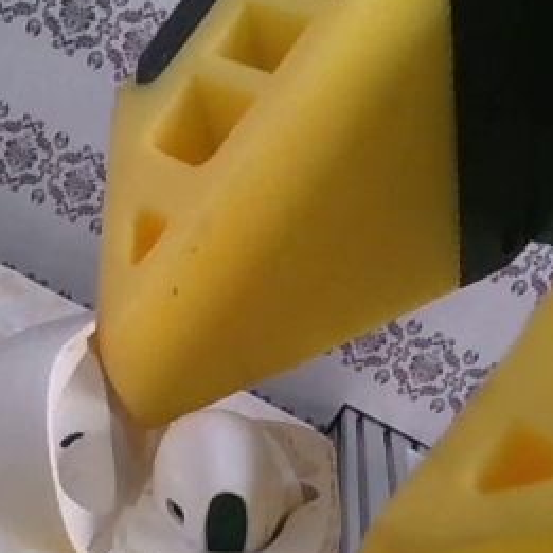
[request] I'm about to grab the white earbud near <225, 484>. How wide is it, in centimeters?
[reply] It measures about 1.4 centimeters.
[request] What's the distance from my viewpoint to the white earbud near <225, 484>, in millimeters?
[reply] Around 73 millimeters.
